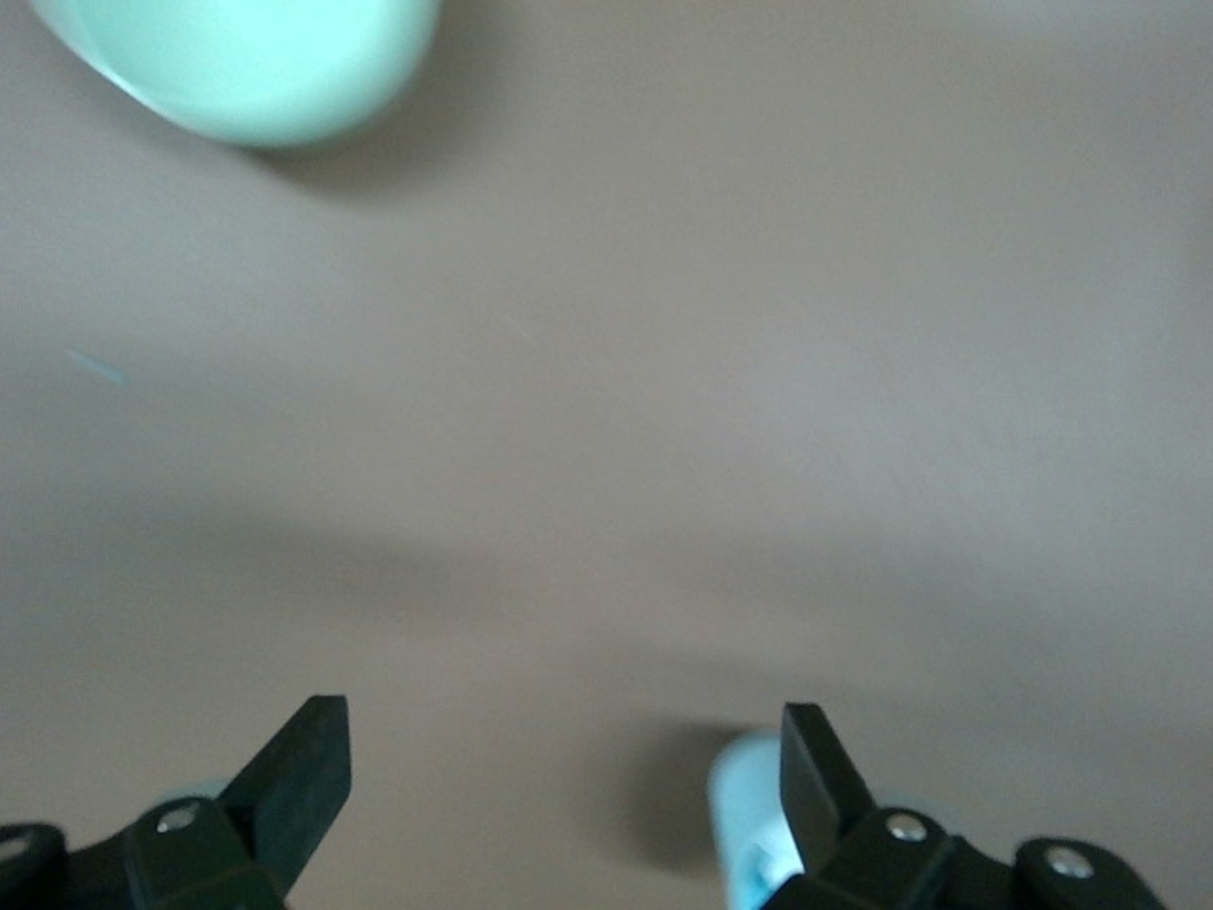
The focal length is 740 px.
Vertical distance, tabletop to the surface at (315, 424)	0.0 cm
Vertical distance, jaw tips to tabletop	17.4 cm
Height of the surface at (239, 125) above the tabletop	4.5 cm
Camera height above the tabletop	33.3 cm
